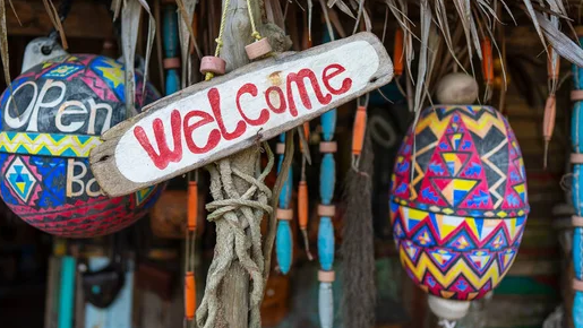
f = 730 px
Q1. distance camera the painted wooden plank near x=236, y=112
[m]
A1. 1.13

Q2. wondering how long the wooden bead on rope near x=191, y=206 is
[m]
A2. 0.10

Q3. What's the actual width across the colorful painted egg ornament near x=457, y=199 in m?
A3. 0.28

Q4. What's the z-distance of the wooden bead on rope near x=191, y=206 from the camera in m?
A4. 1.49

Q5. How far does the camera sit from the blue and pink painted ball near x=63, y=145 in m?
A5. 1.30

Q6. How far should the jaws open to grab the painted wooden plank near x=236, y=112 in m?
A6. 0.12

